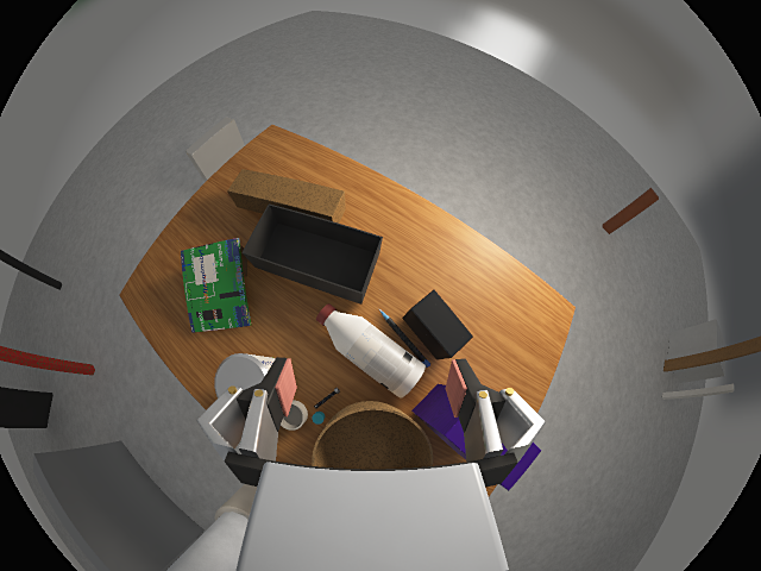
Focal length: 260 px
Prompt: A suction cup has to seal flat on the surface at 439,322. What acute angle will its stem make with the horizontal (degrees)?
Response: 90

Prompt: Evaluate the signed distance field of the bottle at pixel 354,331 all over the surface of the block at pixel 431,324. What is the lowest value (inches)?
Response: 1

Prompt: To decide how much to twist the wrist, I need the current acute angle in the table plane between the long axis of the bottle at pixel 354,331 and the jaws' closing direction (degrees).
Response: 37

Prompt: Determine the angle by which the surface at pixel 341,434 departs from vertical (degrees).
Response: 90

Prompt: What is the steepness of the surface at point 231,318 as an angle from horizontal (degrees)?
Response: 20

